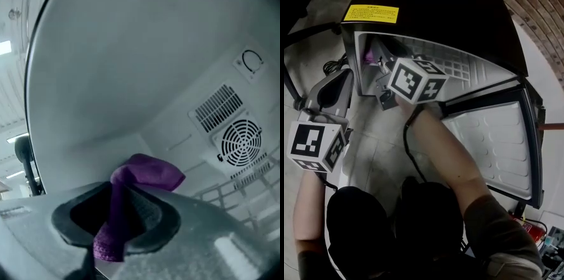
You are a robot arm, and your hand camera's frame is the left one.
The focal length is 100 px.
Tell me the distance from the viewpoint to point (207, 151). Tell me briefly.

I'd say 0.172 metres.

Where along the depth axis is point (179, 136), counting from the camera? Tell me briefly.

0.193 metres or so.

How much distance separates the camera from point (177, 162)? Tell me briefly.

Roughly 0.205 metres from the viewpoint.

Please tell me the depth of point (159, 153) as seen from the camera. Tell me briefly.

I'd say 0.221 metres.

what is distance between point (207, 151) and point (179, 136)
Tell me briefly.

0.061 metres or so.

